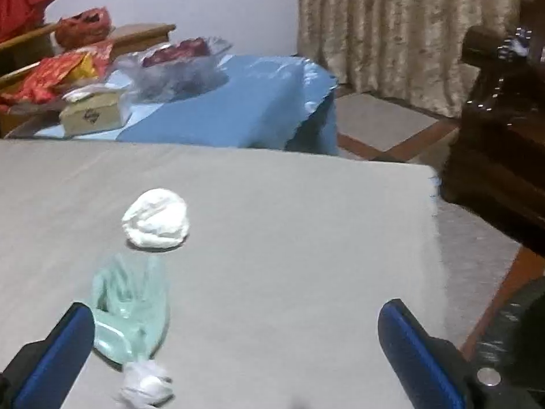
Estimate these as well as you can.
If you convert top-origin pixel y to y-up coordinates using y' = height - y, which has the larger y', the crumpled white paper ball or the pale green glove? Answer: the crumpled white paper ball
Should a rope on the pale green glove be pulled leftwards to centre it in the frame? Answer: no
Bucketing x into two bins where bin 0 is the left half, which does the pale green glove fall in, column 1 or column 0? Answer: column 0
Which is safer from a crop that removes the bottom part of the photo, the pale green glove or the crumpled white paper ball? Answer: the crumpled white paper ball
